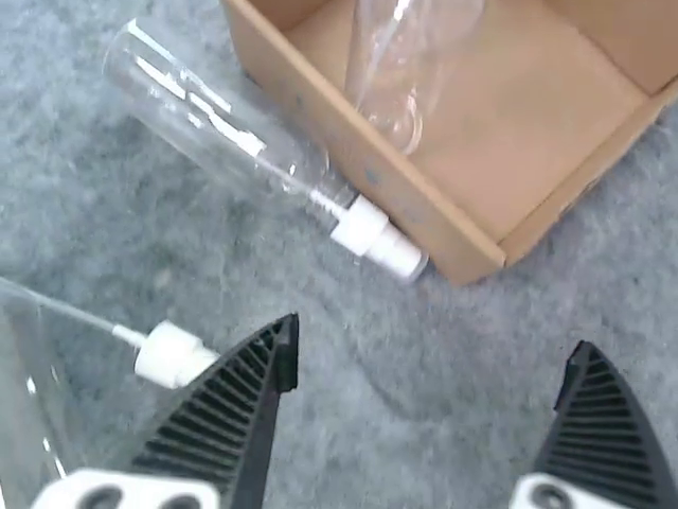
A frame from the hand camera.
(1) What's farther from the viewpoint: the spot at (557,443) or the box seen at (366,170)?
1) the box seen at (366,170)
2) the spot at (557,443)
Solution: 1)
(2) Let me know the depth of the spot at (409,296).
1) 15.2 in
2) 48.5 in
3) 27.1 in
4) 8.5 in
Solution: 4)
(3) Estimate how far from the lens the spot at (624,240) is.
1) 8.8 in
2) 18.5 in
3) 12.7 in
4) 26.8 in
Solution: 1)
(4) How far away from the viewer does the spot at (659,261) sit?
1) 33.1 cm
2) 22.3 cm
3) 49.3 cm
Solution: 2)
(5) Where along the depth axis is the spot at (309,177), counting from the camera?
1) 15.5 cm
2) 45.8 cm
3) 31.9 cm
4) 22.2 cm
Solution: 4)
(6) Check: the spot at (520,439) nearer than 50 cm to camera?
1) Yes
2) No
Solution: 1)
